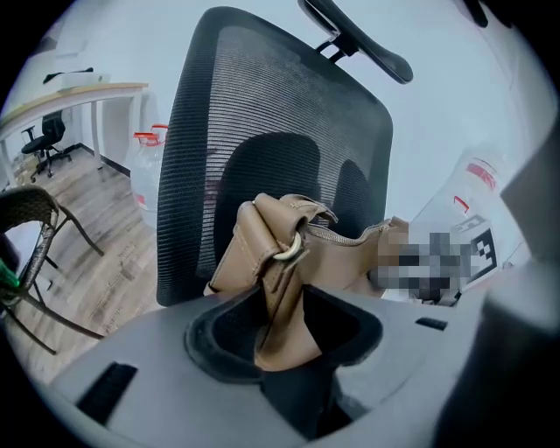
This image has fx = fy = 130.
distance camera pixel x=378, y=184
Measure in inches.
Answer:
10.8 inches
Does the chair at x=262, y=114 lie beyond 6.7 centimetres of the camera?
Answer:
yes
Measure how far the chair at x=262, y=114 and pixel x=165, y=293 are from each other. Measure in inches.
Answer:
9.5 inches
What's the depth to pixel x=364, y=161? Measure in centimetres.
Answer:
23.7 centimetres
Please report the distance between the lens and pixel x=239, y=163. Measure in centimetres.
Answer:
13.1 centimetres
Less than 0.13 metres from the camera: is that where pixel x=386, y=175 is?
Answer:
no
